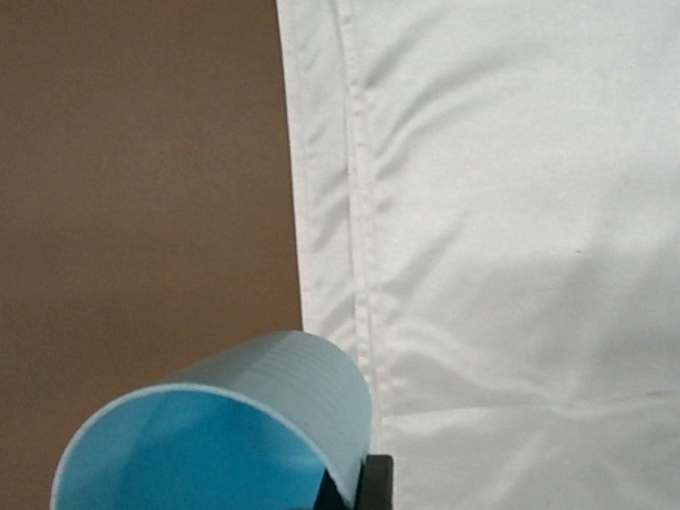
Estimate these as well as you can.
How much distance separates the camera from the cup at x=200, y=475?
0.192 meters

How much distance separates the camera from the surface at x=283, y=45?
0.433 meters

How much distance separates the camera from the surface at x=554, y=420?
0.442 meters

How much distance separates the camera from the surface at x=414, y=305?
0.446 meters

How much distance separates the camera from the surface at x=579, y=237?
0.417 meters

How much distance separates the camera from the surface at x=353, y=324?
0.458 meters

